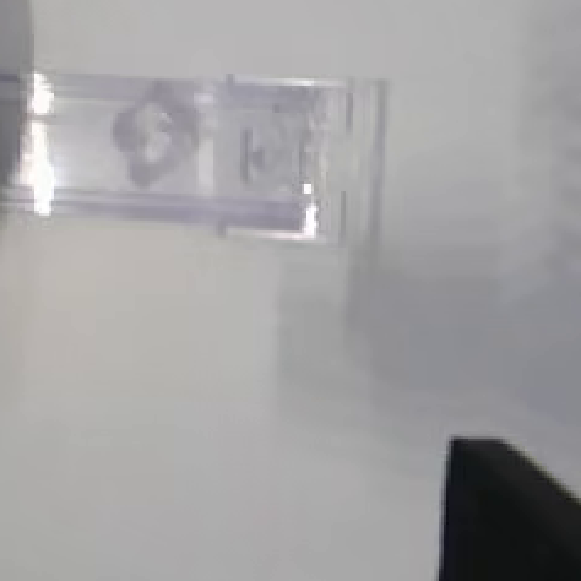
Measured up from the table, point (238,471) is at 0 mm.
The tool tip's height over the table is 166 mm.
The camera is 285 mm above the table.
